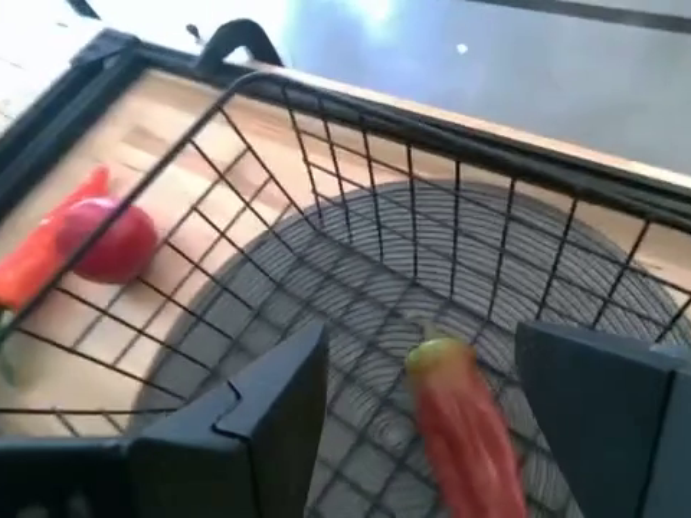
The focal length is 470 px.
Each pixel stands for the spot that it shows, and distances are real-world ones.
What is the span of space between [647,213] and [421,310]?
16.0cm

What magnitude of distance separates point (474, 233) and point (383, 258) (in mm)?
67

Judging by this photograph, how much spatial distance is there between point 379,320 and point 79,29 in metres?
0.56

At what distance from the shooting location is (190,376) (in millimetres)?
331

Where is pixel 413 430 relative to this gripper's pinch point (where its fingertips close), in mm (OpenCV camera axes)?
(22, 84, 167)

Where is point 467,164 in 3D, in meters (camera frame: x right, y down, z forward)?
(0.095, -0.073, 0.355)

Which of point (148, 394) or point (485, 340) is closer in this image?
point (485, 340)

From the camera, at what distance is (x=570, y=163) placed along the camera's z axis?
318 mm

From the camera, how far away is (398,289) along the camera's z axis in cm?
32.0

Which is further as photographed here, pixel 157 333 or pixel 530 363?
pixel 157 333

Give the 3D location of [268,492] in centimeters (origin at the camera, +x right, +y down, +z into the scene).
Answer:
(-1.0, 3.2, 6.4)

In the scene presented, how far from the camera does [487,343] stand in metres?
0.29

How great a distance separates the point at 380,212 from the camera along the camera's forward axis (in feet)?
1.16

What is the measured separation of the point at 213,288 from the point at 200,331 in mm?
34

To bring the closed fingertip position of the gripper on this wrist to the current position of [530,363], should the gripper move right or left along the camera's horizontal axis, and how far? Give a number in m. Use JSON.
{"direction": "right", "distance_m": 0.019}

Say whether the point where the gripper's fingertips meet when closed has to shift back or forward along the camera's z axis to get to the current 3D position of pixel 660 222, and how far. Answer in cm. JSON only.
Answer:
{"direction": "forward", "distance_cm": 6.4}

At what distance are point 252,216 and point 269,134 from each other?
8.5cm

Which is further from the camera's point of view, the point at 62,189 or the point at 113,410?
the point at 62,189

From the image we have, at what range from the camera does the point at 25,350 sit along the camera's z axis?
0.39 metres

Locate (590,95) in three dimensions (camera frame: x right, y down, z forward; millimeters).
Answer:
(799, -532, 1454)

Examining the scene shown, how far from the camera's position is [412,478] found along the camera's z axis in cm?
26.3

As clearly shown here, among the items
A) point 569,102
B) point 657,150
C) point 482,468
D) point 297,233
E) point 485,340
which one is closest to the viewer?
point 482,468

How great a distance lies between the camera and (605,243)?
295 mm

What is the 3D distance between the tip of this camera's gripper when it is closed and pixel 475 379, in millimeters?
159

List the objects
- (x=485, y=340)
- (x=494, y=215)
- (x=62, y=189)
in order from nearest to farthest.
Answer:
(x=485, y=340) → (x=494, y=215) → (x=62, y=189)

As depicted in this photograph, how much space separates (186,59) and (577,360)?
0.53 meters

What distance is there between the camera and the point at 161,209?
0.41m
